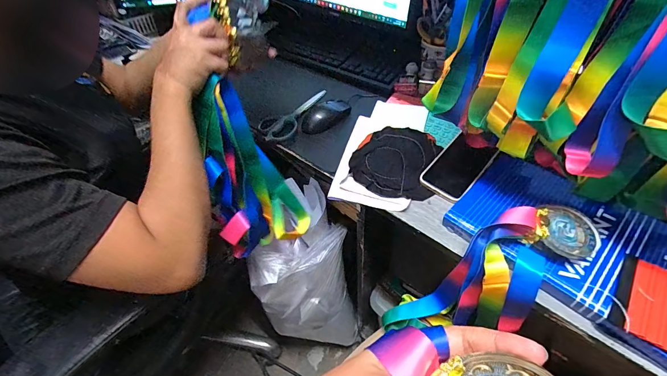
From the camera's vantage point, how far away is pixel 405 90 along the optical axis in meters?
0.69

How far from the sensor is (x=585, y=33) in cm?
31.0

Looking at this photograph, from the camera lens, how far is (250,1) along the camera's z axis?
48.4cm

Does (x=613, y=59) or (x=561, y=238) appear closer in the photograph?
(x=613, y=59)

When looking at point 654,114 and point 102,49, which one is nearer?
point 654,114

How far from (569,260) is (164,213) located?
48.7 centimetres

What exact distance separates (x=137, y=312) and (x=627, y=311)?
603 mm

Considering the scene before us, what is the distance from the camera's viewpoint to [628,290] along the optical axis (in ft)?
1.20

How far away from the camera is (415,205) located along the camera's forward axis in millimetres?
506

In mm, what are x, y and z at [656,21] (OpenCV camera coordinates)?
(277, -142, 280)

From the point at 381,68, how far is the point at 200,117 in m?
0.46

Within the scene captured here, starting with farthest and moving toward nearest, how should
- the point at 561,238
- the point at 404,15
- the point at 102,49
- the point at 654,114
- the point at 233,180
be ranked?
the point at 102,49
the point at 404,15
the point at 233,180
the point at 561,238
the point at 654,114

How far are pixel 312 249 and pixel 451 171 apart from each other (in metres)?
0.30

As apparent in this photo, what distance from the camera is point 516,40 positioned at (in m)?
0.36

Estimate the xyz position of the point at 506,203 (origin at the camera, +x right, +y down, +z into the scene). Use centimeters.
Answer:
(25.0, 2.2, 47.2)

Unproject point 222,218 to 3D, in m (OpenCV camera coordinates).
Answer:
(-0.190, 0.052, 0.562)

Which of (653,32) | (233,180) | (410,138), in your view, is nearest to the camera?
(653,32)

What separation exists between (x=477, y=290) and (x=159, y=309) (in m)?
0.54

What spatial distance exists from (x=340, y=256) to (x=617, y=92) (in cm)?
51.6

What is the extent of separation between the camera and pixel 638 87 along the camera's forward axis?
0.994 feet

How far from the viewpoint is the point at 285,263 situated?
0.63 metres

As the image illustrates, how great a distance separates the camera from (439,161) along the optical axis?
54.7 centimetres

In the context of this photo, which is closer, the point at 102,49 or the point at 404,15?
the point at 404,15
